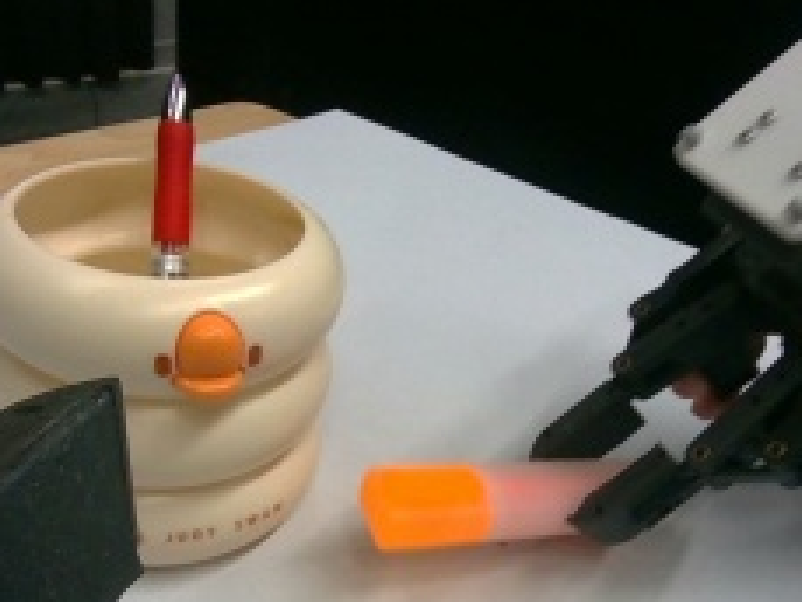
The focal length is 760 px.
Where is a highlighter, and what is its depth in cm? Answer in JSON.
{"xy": [474, 502], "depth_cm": 23.6}
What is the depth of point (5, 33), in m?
2.054
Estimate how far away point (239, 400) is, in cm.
20.7
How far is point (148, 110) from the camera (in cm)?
227.5
